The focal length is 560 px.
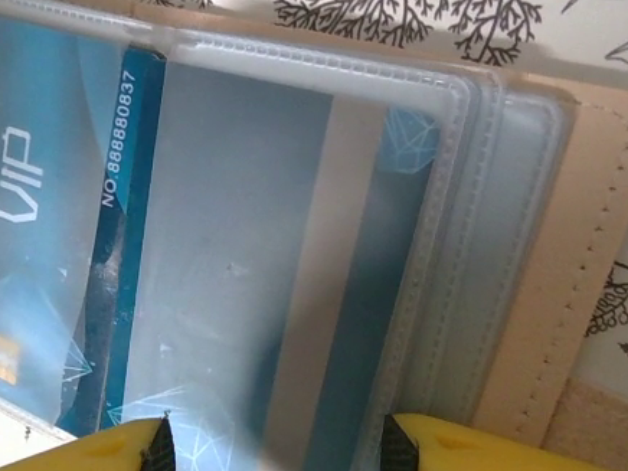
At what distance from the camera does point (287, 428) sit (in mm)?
100

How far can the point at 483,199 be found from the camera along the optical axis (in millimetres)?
85

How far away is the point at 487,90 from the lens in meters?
0.082

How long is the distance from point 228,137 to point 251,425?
5.2 cm

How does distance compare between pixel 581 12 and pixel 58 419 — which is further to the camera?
pixel 58 419

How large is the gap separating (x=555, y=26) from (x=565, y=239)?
0.031 metres

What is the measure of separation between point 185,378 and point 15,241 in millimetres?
50

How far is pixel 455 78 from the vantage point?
82mm

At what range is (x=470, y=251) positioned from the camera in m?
0.087

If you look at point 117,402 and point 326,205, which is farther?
point 117,402

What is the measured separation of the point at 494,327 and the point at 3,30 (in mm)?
111

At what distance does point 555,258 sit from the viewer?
0.278 feet

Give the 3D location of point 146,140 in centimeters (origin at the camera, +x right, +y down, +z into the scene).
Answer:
(-3.1, -1.8, 10.3)

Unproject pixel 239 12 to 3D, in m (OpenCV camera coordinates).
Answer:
(-0.015, -0.044, 0.108)

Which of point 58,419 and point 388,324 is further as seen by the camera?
point 58,419

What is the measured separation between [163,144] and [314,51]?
0.033 metres

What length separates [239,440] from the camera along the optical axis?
105mm

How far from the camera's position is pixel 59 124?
110 millimetres

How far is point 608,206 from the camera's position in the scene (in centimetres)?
8.2

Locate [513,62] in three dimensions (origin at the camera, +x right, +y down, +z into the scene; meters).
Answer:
(0.030, -0.026, 0.087)

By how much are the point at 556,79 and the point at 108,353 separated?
96mm
